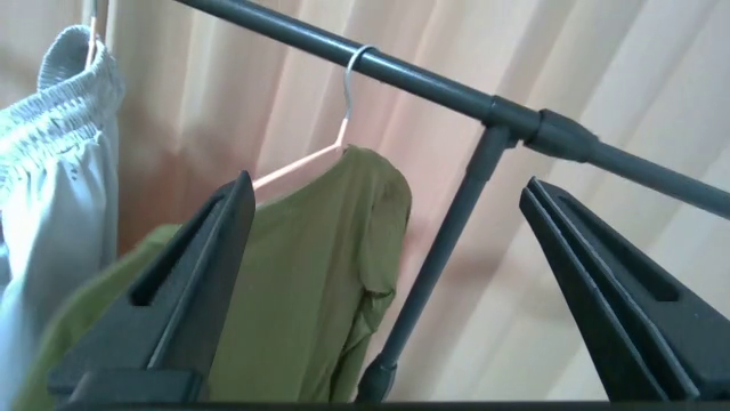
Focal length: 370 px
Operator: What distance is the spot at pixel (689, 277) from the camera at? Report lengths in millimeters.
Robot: 540 millimetres
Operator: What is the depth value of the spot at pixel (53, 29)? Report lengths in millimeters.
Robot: 575 millimetres
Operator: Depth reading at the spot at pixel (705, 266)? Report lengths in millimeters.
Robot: 529 millimetres
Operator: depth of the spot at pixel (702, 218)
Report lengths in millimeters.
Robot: 516 millimetres
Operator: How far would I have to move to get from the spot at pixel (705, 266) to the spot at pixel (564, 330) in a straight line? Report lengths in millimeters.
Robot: 219 millimetres
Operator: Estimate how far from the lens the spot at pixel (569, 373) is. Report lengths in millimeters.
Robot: 640 millimetres
